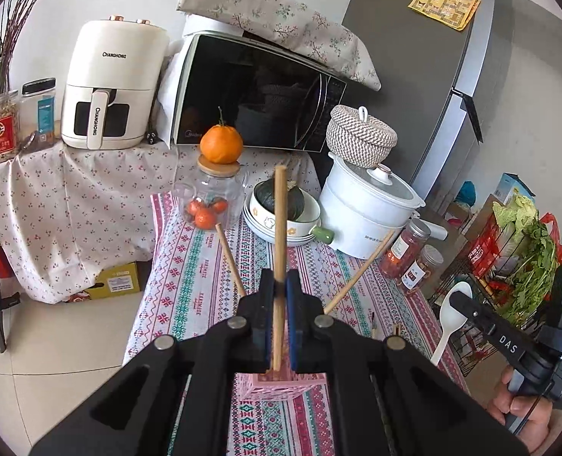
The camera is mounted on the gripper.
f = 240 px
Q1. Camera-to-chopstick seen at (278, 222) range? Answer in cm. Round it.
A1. 13

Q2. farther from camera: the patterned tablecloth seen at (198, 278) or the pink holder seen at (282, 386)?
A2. patterned tablecloth

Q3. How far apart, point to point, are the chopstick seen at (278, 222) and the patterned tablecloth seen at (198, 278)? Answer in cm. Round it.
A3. 27

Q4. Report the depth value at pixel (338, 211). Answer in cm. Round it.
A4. 48

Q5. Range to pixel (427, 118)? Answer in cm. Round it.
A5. 56

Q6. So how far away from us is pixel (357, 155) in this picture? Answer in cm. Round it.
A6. 47

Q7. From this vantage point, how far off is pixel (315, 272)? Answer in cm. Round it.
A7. 45

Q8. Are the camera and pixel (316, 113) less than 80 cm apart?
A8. Yes

